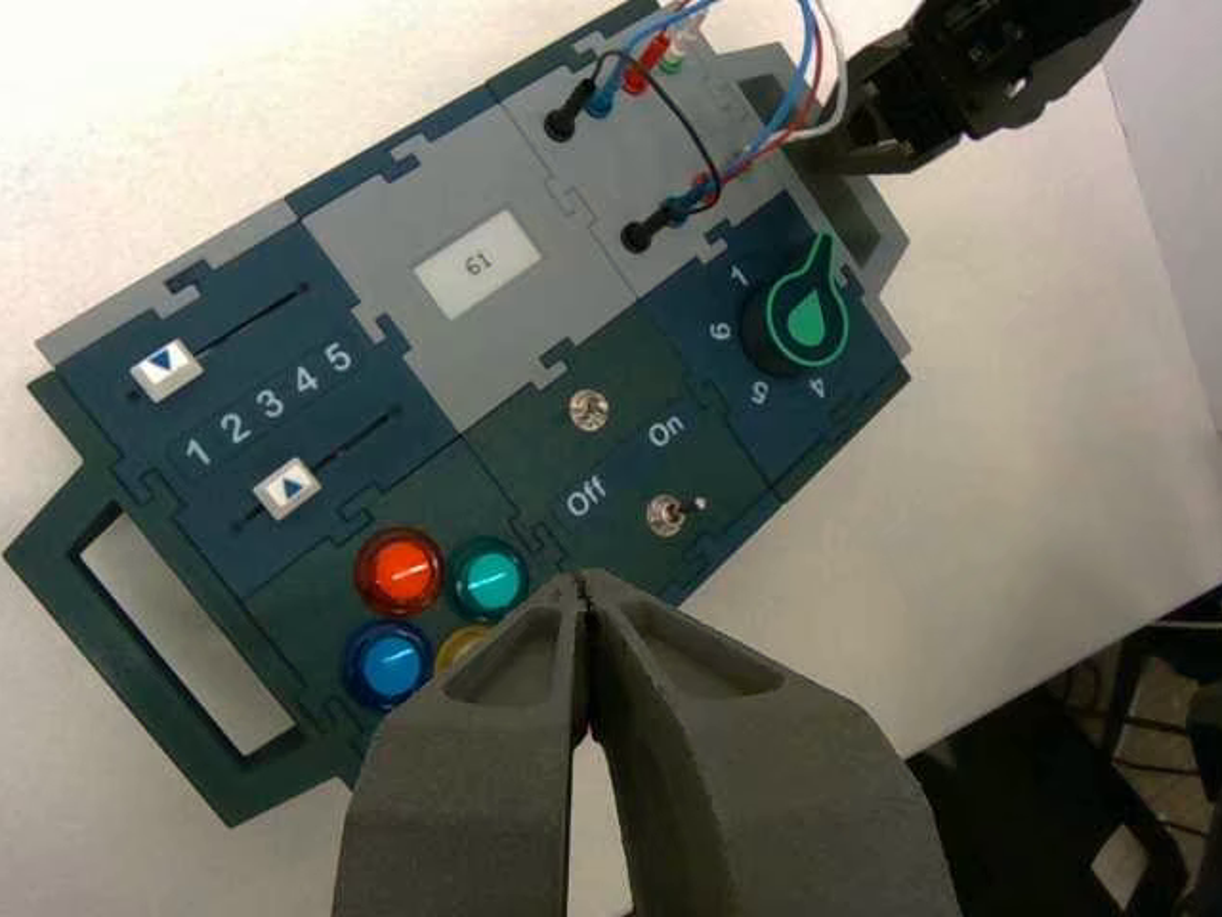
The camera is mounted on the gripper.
> Is the green knob closer to the image's left edge than to its right edge?
No.
> If this photo were flipped horizontally, which side would the green knob be on, right or left?
Left.
> After rotating the image 180 degrees, would the bottom switch at pixel <667, 512> be shown lower than the display?
No.
> If someone at the camera is told to take the leftmost of the two, which do they pick, the display or the bottom switch at pixel <667, 512>?
The display.
> Looking from the camera, where would a wedge on the display stop it from drifting sideways into the bottom switch at pixel <667, 512>, right or left?
Right.
